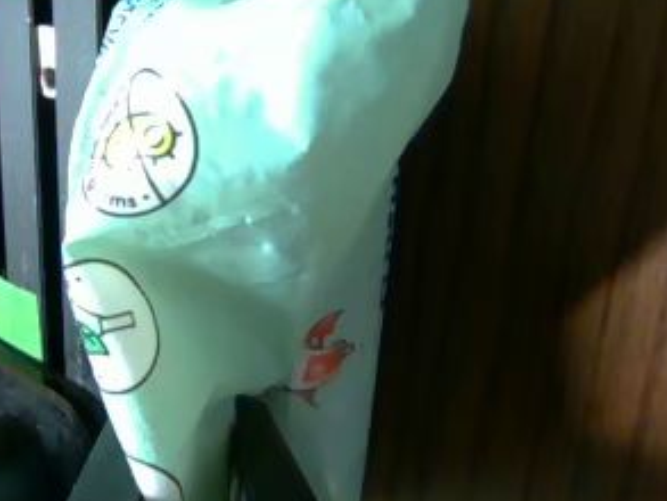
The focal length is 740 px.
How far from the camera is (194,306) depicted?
0.077 m

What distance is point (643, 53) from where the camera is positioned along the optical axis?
3.67 inches

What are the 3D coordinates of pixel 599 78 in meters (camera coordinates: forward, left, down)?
(0.096, -0.031, -0.021)

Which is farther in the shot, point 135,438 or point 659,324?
point 659,324

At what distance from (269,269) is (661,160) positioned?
4.8 centimetres

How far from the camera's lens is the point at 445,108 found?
10.8 centimetres

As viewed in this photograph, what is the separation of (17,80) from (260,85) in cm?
8.1

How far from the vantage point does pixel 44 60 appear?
0.128 m

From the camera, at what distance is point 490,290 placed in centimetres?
11.1

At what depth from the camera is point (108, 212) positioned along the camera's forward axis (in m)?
0.074

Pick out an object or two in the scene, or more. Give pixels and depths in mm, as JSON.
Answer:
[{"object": "pouch", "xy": [249, 133], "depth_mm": 74}]

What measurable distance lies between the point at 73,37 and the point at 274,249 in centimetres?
6.6

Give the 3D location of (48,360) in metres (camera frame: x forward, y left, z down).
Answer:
(0.147, 0.059, 0.023)

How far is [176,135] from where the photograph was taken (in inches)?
2.93

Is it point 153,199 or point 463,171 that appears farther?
point 463,171

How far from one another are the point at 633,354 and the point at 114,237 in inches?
2.63

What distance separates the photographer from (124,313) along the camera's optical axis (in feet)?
0.242

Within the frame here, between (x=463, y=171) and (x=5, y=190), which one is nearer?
(x=463, y=171)
